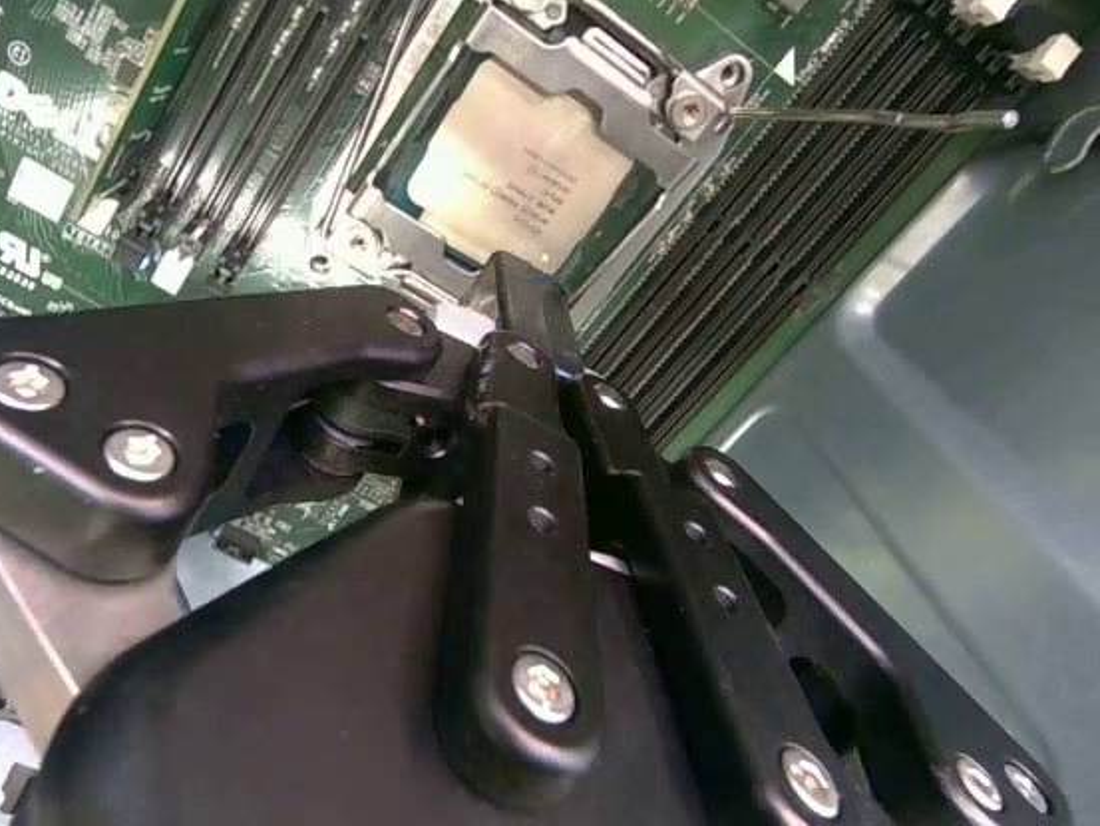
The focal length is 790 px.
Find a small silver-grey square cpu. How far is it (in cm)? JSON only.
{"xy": [514, 170], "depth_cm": 18.6}
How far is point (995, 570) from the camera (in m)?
0.141
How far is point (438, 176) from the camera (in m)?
0.186
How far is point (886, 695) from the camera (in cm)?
9.0
